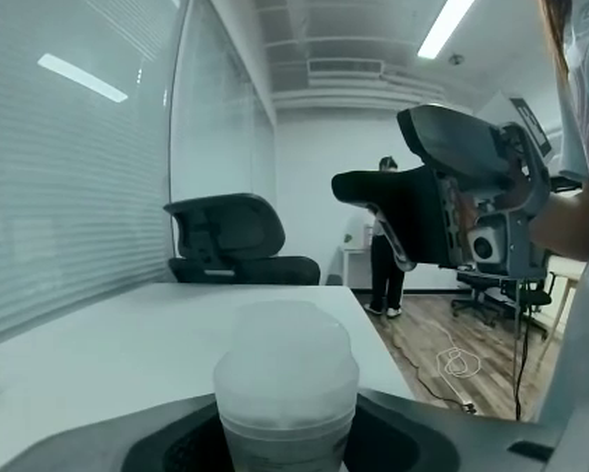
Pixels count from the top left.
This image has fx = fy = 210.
Say which is nearer to the lens: the translucent white cotton swab container located at (287, 409) or the white table located at (111, 348).
The translucent white cotton swab container.
Is the spot at pixel (242, 100) more than 100 inches from where the picture was taken? Return a boolean.
False
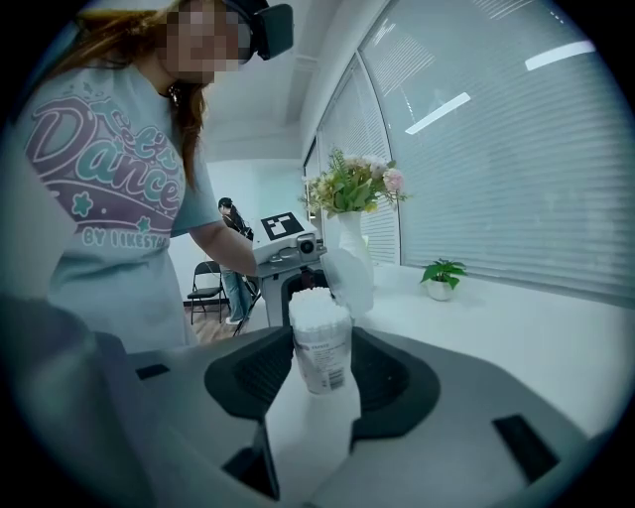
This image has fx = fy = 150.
Say which is nearer to the lens: the spot at pixel (377, 176) or the small potted plant located at (441, 278).
The small potted plant located at (441, 278).
Is the spot at pixel (230, 135) more than 30 inches from where the picture was taken? Return a boolean.
True
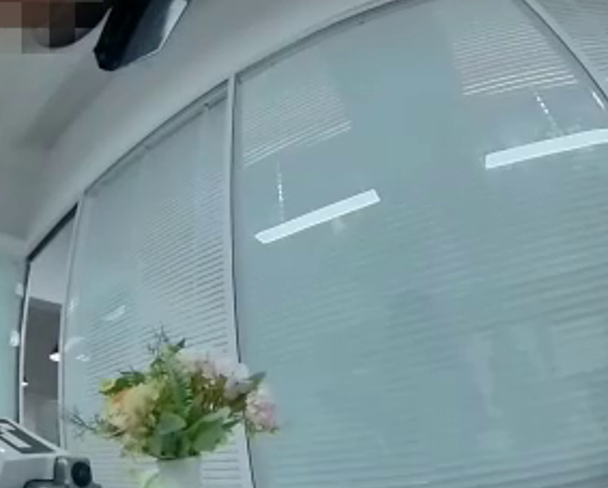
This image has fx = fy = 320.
Say which is nearer to the lens: the spot at pixel (213, 104) or the spot at pixel (359, 46).
The spot at pixel (359, 46).
Is the spot at pixel (516, 289) more than 10 inches from where the picture was taken? Return a boolean.
True
